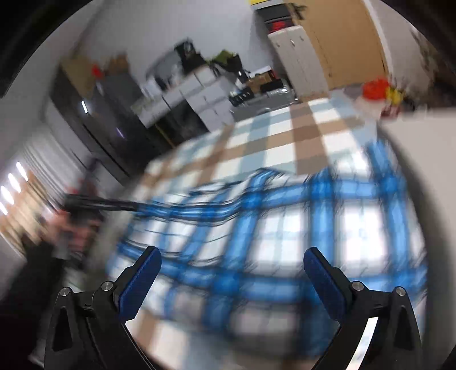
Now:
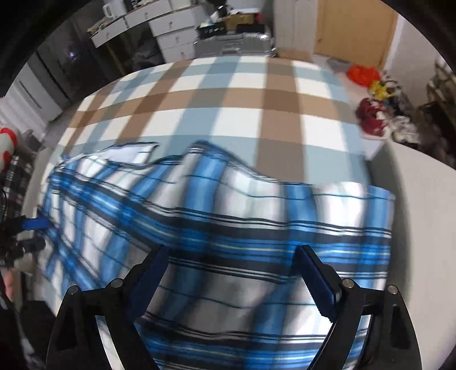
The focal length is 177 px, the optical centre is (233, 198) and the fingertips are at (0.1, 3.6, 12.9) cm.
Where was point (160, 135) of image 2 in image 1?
[228, 176]
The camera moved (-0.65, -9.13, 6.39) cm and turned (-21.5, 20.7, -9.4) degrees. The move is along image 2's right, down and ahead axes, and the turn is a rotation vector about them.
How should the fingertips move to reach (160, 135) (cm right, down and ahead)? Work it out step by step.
Same point in image 1: (228, 176)
Lens distortion: too large to triangulate
Depth by eye: about 23.2 cm
Right of the camera: about -10.8 cm
Down from the camera: about -9.2 cm
Offset = (right, down, depth) - fingertips = (-10.8, -9.2, 23.2) - (0.1, 3.6, 12.9) = (-10.9, -12.8, 10.3) cm
Between the fingers? no
